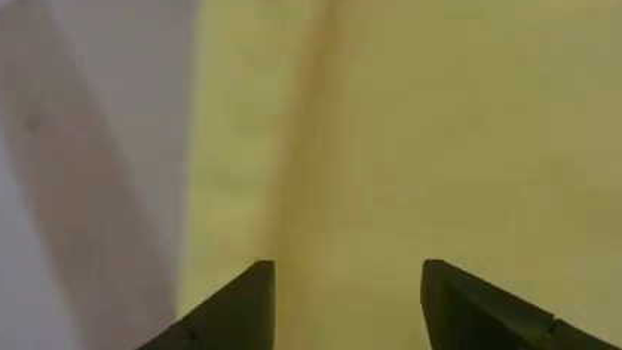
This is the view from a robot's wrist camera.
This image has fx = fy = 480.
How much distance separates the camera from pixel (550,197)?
about 15.1 cm

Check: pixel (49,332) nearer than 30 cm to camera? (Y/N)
Y

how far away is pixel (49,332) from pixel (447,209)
about 14.5 cm

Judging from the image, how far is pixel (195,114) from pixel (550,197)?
about 12.4 cm

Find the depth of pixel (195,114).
about 17.9 cm

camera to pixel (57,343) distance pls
about 16.7 cm

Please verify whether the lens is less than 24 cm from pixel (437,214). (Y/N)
Y

